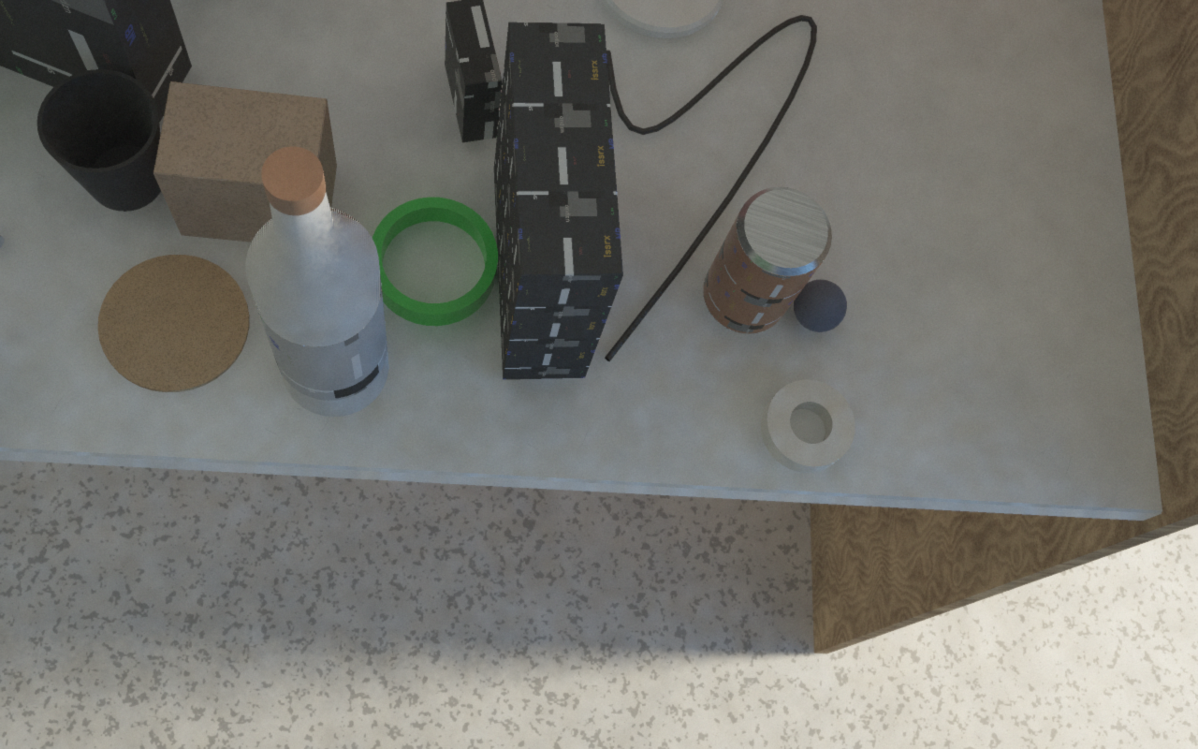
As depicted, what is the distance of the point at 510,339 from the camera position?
2.759 feet

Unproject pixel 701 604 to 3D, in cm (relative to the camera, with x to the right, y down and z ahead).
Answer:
(14.8, 33.2, 182.6)

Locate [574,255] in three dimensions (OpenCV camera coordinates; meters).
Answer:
(-0.015, -0.070, 0.746)

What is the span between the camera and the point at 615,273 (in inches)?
29.36

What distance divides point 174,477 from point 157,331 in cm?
95.1

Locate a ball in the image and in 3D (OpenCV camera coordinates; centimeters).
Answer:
[820, 305], at (16.3, -5.1, 93.3)

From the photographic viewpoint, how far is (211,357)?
2.946 feet

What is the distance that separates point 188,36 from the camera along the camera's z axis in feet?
3.211

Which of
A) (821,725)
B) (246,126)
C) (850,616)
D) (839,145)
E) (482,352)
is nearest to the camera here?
(246,126)

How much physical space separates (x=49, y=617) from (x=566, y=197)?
4.173ft

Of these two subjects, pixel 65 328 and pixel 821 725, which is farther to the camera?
pixel 821 725

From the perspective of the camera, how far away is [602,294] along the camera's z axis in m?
0.774

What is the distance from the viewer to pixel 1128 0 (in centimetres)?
105.6

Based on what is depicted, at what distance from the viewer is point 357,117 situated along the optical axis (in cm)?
97.5

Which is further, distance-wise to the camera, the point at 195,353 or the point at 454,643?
the point at 454,643

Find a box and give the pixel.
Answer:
(472, 69)

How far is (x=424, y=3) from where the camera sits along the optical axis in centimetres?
101.4

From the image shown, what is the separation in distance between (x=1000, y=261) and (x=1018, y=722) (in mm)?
1055

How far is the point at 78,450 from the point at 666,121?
0.501 m
